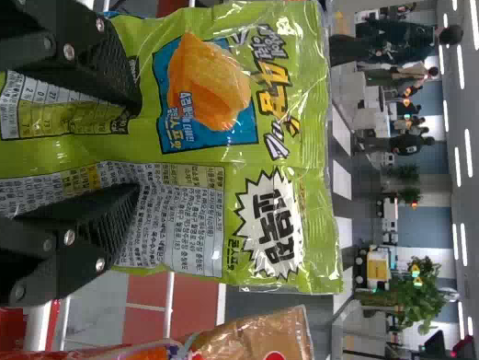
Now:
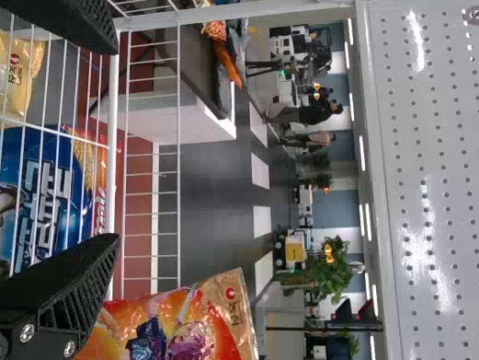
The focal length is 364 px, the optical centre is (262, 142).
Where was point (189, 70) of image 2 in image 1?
hidden
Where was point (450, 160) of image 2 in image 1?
out of view
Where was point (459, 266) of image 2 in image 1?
out of view
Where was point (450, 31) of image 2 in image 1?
out of view
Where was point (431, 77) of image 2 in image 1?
out of view
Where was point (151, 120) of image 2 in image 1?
hidden
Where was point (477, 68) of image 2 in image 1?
out of view
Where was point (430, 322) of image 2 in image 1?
out of view
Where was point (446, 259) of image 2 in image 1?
out of view
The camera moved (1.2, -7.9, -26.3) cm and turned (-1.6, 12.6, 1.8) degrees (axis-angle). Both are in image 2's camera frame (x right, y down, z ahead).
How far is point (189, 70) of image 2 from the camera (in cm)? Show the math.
In image 1: hidden, so can't triangulate
Depth by eye ~ 130.5 cm
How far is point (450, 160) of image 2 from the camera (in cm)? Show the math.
In image 1: out of view, so can't triangulate
Depth by eye ~ 41.7 cm
